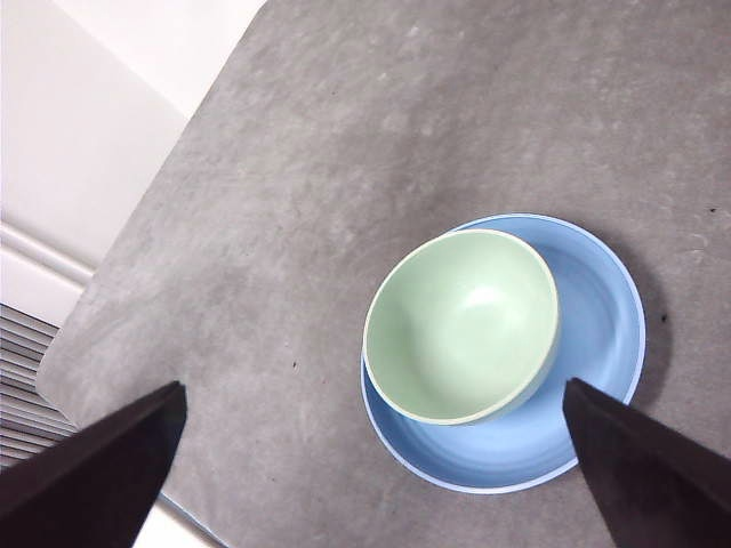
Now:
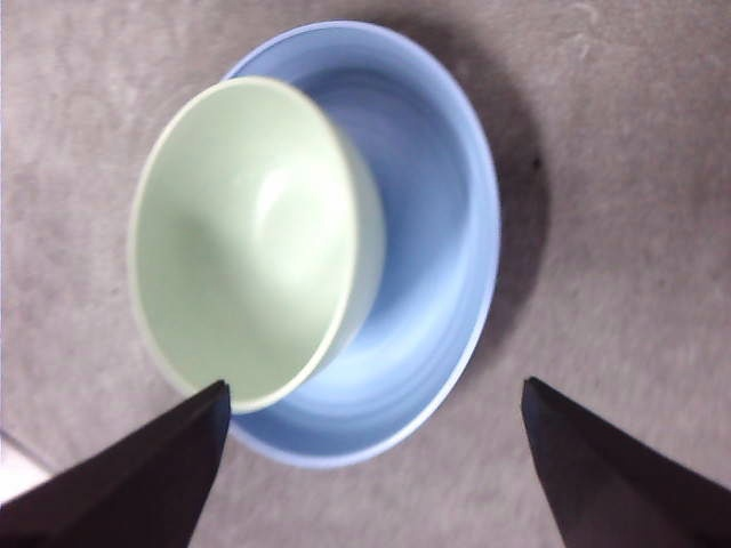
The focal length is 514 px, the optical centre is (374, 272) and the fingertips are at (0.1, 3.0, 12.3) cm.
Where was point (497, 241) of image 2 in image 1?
[642, 352]
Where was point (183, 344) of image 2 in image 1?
[389, 386]
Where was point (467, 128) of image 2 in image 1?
[621, 283]
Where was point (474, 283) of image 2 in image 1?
[620, 378]
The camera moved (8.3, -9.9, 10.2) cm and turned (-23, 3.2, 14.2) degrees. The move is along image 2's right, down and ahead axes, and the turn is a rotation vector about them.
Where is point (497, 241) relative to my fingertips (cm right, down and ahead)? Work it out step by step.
Same point in image 1: (642, 352)
Lens distortion: small
With the camera's turn undone = (642, 352) rotated by (23, -3.2, -14.2) degrees = (603, 78)
Shift in y = 78 - 241 = -163 px
Pixels from centre = 78 - 272 = -194 px
Depth = (focal length * move down - pixels from centre * move ahead) / shift = (514 * (-9.9) - (-194) * 10.2) / (-163) = (-5088.6 - (-1978.8)) / (-163) = -3109.8 / (-163) = 19.1 cm
Right of the camera = (x - centre x) * depth / focal length = (497 - 374) * 19.1 / 514 = 4.6 cm
Down from the camera = (y - centre y) * depth / focal length = (241 - 272) * 19.1 / 514 = -1.2 cm
Offset = (right, down, depth) - fingertips = (4.6, -1.2, 19.1) - (0.1, 3.0, 12.3) = (4.5, -4.2, 6.8) cm
Between the fingers? no
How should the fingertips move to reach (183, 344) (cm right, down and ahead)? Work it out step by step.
Same point in image 1: (389, 386)
Lens distortion: small
With the camera's turn undone = (389, 386) rotated by (23, -3.2, -14.2) degrees = (362, 175)
Shift in x = 362 - 183 = 179 px
Pixels from centre = 362 - 374 = -12 px
Depth = (focal length * move right - pixels from centre * move ahead) / shift = (514 * 8.3 - (-12) * 10.2) / 179 = (4266.2 - (-122.4)) / 179 = 4388.6 / 179 = 24.5 cm
Right of the camera = (x - centre x) * depth / focal length = (183 - 374) * 24.5 / 514 = -9.1 cm
Down from the camera = (y - centre y) * depth / focal length = (344 - 272) * 24.5 / 514 = 3.4 cm
Offset = (right, down, depth) - fingertips = (-9.1, 3.4, 24.5) - (0.1, 3.0, 12.3) = (-9.2, 0.4, 12.2) cm
Between the fingers? no
